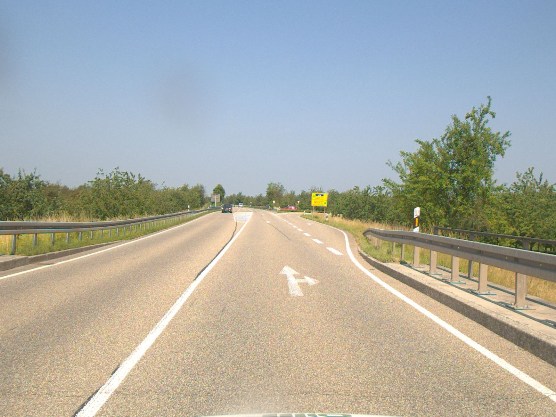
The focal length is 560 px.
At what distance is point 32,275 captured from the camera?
1140 centimetres

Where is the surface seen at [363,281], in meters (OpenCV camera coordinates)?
(1.71, 1.39, 11.23)

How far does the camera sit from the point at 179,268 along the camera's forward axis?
12.7 m

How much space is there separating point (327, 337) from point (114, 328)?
2.55 meters

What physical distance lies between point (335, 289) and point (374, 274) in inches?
106

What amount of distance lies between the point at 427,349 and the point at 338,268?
762cm

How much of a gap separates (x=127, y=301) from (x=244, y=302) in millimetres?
1757

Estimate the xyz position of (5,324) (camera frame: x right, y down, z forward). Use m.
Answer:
(-3.33, 1.35, 6.86)

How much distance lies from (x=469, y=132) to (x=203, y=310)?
1921 cm

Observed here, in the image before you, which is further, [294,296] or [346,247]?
[346,247]

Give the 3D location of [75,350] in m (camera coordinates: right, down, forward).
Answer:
(-2.06, 1.38, 5.72)

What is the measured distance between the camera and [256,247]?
19347 mm

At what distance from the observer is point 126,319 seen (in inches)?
281

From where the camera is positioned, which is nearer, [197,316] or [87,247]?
[197,316]

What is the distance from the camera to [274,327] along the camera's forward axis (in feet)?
22.8

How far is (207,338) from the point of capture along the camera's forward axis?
20.9 feet

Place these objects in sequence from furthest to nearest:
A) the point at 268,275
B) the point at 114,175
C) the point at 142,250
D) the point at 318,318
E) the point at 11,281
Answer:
the point at 114,175 → the point at 142,250 → the point at 268,275 → the point at 11,281 → the point at 318,318

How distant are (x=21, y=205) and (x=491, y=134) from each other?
29.2m

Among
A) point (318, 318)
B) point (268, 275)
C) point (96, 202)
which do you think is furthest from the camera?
point (96, 202)

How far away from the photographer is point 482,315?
760 centimetres

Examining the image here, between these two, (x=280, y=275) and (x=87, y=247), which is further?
(x=87, y=247)

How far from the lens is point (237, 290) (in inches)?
384

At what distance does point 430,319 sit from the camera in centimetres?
759
